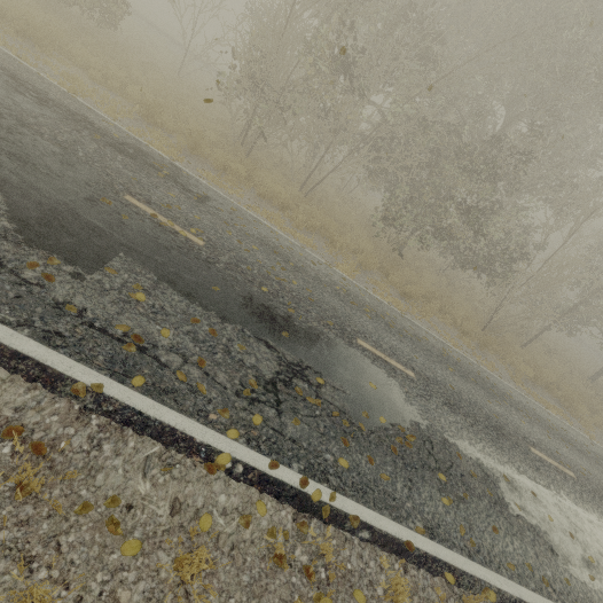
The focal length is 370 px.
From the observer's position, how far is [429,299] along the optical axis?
14.7 m

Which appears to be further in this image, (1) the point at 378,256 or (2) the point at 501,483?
(1) the point at 378,256

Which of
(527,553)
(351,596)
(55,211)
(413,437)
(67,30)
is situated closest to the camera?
(413,437)

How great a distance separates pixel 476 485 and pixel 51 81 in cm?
1222

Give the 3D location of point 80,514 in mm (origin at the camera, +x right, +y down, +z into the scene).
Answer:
(-1666, 1607, 2670)

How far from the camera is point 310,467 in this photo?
13.7 ft

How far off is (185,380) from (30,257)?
2216mm

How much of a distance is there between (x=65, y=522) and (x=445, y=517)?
178 inches

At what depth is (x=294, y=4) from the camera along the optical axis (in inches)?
453

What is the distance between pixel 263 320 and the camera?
19.2ft

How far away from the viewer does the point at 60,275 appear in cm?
412

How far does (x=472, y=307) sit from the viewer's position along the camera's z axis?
60.7 feet

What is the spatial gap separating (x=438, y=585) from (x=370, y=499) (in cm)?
117

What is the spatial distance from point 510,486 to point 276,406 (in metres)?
4.89

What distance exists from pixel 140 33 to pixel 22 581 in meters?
28.7

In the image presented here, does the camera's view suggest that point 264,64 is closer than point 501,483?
No

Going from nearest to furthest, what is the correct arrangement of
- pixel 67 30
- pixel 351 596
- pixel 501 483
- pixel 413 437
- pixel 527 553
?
pixel 413 437 < pixel 351 596 < pixel 527 553 < pixel 501 483 < pixel 67 30

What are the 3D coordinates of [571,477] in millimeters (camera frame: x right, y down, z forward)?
(6266, 4102, 8514)

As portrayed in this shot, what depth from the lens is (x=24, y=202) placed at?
467 cm

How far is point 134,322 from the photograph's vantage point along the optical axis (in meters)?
4.24

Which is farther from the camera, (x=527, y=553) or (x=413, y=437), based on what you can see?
(x=527, y=553)

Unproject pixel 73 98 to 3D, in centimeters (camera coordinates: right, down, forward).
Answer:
(-539, -480, 875)
